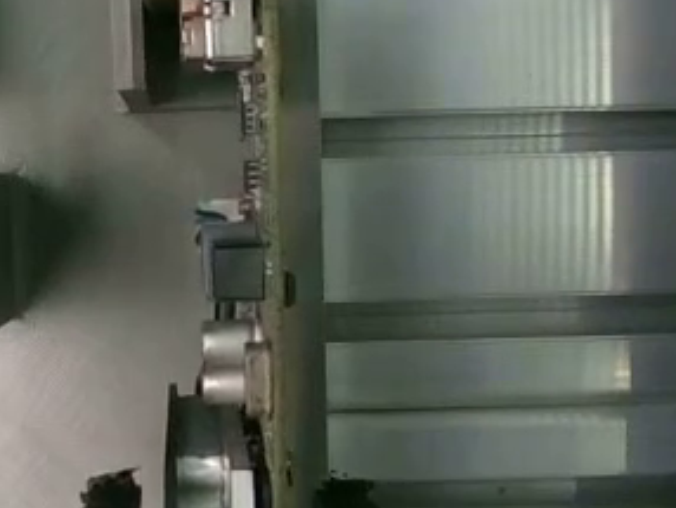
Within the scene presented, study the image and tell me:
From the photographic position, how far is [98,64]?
7.43 inches

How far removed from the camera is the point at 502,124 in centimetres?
20.7

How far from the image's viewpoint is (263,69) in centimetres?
11.4

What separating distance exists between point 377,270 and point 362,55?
4.6cm

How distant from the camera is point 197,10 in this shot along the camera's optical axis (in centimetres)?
12.1

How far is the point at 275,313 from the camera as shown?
121 mm

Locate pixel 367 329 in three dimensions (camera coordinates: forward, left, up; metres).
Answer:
(0.207, -0.006, -0.016)

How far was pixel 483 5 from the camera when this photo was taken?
204 millimetres

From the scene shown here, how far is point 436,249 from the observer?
207 mm

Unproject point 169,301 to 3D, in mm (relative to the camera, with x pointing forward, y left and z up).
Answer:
(194, 36, -10)

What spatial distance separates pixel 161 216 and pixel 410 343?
2.39 inches

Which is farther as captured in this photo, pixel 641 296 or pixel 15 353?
pixel 641 296

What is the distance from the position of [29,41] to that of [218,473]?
10.7 cm

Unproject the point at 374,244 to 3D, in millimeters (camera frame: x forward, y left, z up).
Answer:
(205, -7, 2)

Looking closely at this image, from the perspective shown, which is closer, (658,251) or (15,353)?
(15,353)

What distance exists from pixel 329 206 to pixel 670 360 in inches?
3.17

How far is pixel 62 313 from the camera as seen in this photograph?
7.51 inches

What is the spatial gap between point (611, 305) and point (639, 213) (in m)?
0.021

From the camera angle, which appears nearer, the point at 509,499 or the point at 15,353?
the point at 15,353

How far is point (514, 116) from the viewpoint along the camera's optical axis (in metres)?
0.207
